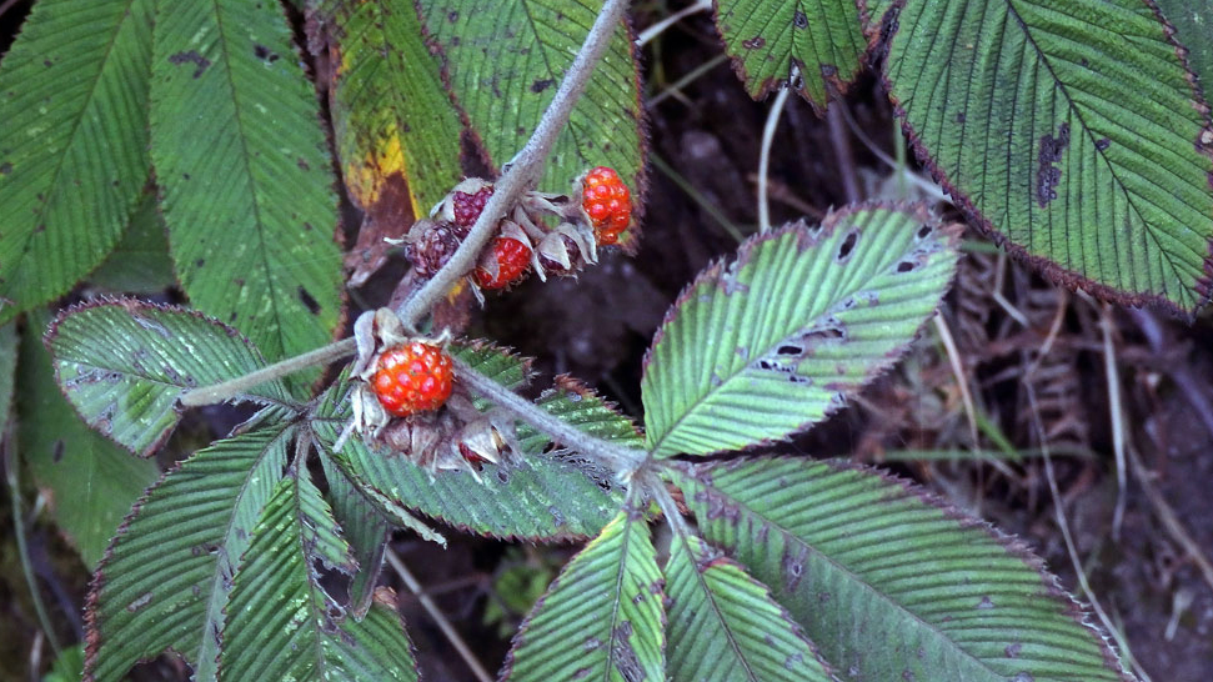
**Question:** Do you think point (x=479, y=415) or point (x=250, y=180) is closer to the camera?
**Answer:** Point (x=479, y=415).

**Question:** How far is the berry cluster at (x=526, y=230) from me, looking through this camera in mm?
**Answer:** 262 millimetres.

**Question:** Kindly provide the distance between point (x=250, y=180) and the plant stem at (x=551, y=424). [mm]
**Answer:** 109 millimetres.

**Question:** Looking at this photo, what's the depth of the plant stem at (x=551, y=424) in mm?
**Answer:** 255 millimetres.

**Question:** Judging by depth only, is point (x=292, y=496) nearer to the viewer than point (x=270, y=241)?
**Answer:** Yes.

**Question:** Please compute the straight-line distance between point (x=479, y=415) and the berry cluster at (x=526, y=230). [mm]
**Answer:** 36 millimetres.

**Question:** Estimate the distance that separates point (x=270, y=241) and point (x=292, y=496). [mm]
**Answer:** 74 millimetres.

